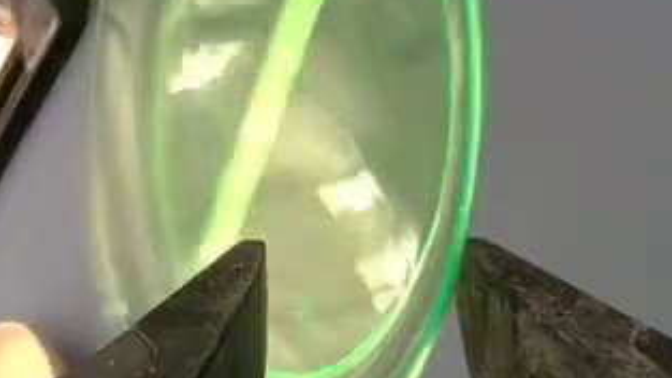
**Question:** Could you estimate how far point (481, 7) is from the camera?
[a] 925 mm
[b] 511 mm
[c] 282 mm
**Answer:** [c] 282 mm

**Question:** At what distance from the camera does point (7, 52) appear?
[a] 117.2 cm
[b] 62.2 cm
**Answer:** [b] 62.2 cm

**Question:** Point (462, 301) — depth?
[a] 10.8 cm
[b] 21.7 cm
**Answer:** [a] 10.8 cm

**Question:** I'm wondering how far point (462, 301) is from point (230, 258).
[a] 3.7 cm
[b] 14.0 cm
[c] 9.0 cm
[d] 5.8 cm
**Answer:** [a] 3.7 cm

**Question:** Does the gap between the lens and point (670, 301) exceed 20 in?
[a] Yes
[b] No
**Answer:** [b] No

